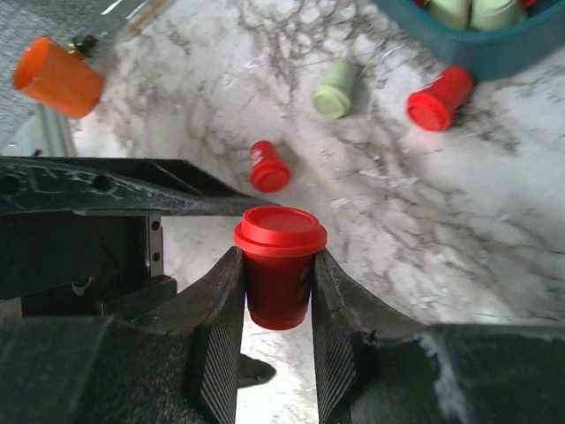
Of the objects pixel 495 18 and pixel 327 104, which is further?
pixel 327 104

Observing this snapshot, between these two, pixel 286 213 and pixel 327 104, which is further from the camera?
pixel 327 104

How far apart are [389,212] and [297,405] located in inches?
6.46

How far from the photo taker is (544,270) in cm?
21.5

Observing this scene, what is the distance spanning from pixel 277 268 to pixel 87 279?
12.2 centimetres

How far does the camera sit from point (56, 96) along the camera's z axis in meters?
0.489

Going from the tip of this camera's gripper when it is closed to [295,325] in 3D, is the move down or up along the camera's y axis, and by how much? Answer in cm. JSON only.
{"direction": "down", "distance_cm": 2.7}

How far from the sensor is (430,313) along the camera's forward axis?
23.9cm

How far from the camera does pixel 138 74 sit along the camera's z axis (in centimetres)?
49.7

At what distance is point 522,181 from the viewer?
0.235 meters

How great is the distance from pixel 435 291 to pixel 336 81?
0.603 ft

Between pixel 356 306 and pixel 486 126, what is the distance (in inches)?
9.24

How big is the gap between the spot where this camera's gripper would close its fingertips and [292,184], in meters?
0.177

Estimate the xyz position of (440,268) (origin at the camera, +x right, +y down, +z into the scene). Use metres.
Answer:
(0.110, 0.038, 0.243)

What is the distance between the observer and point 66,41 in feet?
1.937

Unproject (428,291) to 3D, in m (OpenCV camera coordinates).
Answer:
(0.101, 0.055, 0.243)

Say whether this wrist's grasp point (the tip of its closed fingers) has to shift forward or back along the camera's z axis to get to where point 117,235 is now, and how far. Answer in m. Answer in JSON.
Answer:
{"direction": "forward", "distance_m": 0.049}

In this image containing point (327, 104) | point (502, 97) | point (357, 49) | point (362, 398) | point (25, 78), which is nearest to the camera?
point (362, 398)

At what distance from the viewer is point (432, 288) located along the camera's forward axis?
24.2 centimetres

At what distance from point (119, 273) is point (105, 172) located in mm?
78

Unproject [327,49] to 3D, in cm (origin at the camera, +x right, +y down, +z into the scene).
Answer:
(4.4, -16.5, 34.6)

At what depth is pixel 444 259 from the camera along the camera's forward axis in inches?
9.60

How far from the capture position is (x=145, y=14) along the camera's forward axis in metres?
0.530

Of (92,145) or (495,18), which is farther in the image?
(92,145)

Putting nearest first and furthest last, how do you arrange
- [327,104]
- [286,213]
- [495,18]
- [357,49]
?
[286,213] < [495,18] < [327,104] < [357,49]

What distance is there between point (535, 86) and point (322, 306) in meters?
0.261

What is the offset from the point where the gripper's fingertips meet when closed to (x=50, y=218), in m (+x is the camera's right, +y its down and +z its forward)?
(-0.101, -0.016, 0.007)
